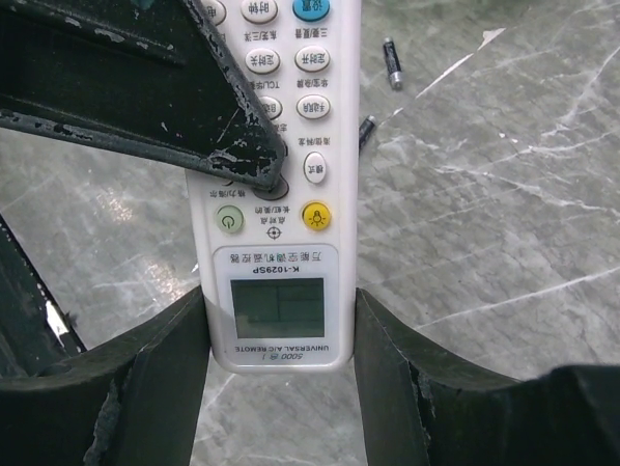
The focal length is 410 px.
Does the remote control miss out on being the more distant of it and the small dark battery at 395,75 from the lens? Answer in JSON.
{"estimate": "yes"}
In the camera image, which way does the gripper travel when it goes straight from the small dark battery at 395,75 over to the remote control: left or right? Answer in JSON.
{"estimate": "left"}
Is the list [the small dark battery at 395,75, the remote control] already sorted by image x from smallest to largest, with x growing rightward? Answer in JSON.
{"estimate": "no"}
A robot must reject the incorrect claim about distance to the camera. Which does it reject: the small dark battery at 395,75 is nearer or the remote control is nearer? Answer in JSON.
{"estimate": "the small dark battery is nearer"}
